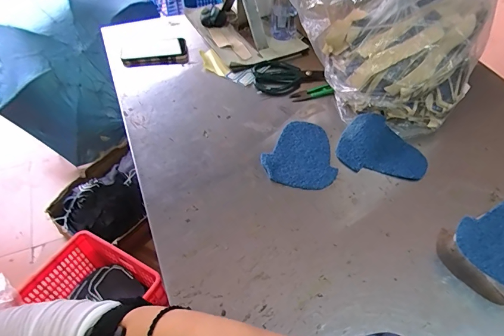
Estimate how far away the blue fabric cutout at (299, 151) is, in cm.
61.2
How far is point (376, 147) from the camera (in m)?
0.60
